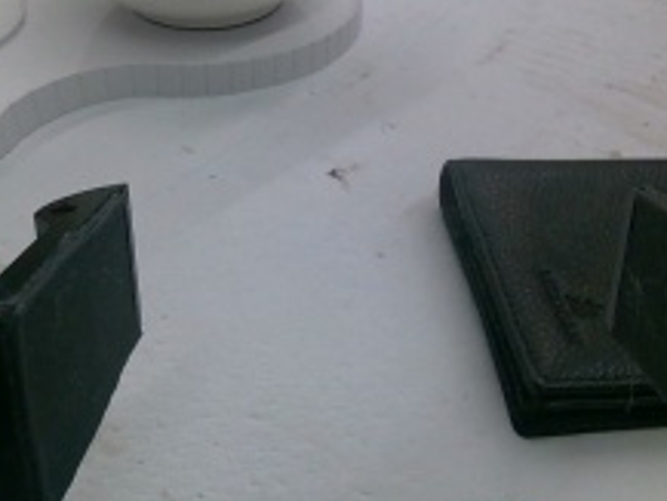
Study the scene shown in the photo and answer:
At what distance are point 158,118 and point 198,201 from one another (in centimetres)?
5.7

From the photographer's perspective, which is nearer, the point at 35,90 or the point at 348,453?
the point at 348,453

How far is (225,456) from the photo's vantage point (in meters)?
0.165

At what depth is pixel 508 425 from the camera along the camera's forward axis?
0.580 ft

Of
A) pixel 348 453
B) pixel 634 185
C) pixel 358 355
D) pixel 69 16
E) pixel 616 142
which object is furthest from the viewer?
pixel 69 16

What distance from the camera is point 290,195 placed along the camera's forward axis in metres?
0.240

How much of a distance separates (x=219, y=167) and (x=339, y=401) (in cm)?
10.9

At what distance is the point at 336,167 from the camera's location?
253 mm

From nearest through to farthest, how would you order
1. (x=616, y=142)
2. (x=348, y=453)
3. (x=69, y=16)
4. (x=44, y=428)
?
(x=44, y=428)
(x=348, y=453)
(x=616, y=142)
(x=69, y=16)

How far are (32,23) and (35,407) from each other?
27.9 centimetres

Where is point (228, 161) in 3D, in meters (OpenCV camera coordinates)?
(-0.040, -0.034, 0.252)

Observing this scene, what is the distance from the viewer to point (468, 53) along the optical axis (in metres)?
0.328

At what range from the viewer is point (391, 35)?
338 millimetres

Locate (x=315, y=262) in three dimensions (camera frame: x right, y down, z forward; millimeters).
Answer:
(-6, 4, 215)

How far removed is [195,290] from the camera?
0.667 feet

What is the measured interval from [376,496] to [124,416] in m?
0.066

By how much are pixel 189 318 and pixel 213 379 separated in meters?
0.023

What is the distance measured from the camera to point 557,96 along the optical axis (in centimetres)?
30.3

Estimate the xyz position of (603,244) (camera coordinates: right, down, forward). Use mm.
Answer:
(81, -2, 202)

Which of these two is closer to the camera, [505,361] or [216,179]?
[505,361]

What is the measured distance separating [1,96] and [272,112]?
0.106 metres

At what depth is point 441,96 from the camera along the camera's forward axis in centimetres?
29.6

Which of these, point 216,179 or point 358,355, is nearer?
point 358,355
